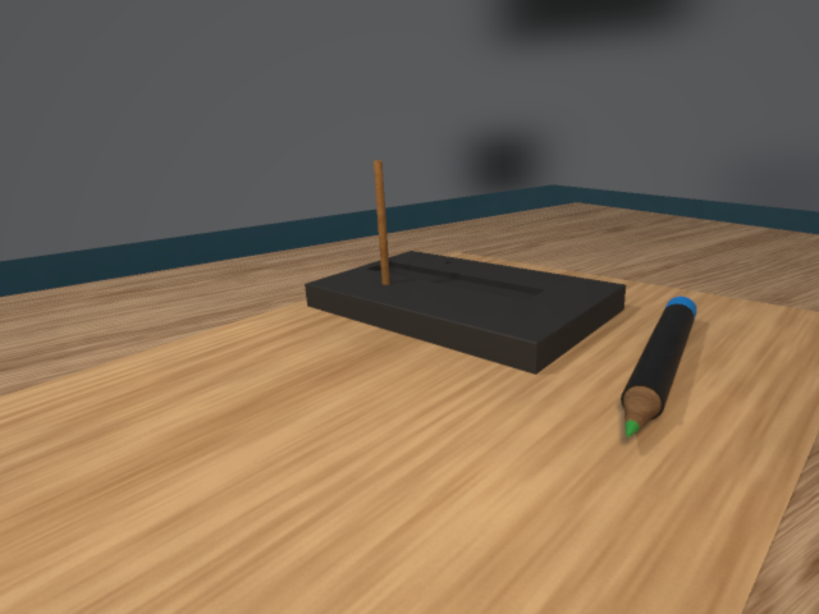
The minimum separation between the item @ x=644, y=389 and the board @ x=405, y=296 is 2 cm.
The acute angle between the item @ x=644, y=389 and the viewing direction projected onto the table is 33 deg.
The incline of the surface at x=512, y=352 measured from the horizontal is 90 deg.
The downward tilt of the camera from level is 19 deg.
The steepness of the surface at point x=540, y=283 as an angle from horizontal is 2 deg.
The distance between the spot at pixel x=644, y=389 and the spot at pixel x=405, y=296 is 14 cm.
